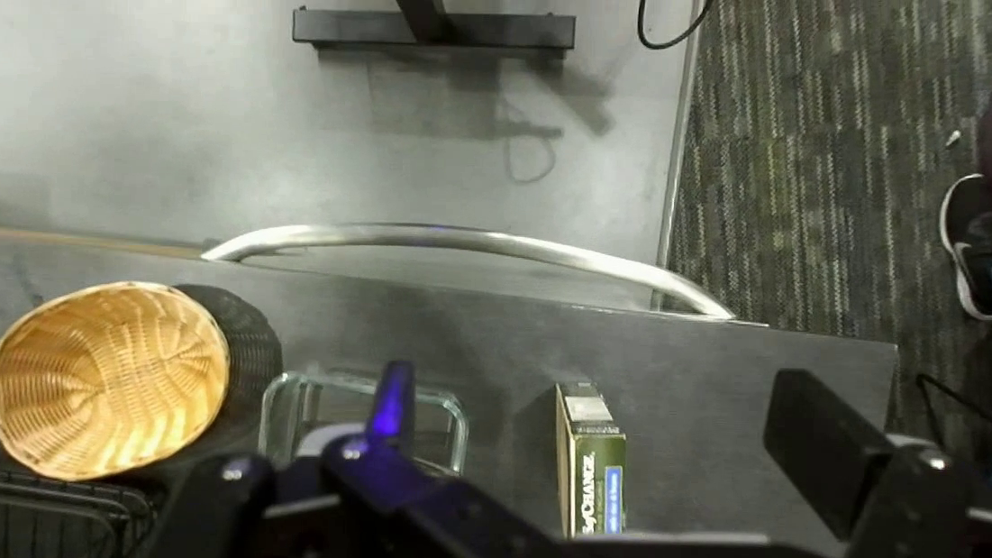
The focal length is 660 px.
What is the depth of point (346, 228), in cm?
69.5
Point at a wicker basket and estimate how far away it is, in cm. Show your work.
Position in the image: (108, 370)
Endpoints: (82, 291), (132, 467)
Span in pixels = sqrt((132 - 82)^2 + (467 - 291)^2) = 183 px
Real span ≈ 16.1 cm
Depth = focal length * real span / span in pixels = 660 * 16.1 / 183 = 58.1 cm
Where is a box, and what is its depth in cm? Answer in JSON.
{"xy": [593, 440], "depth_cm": 42.3}
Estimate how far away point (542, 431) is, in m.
0.610
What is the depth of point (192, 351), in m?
0.618
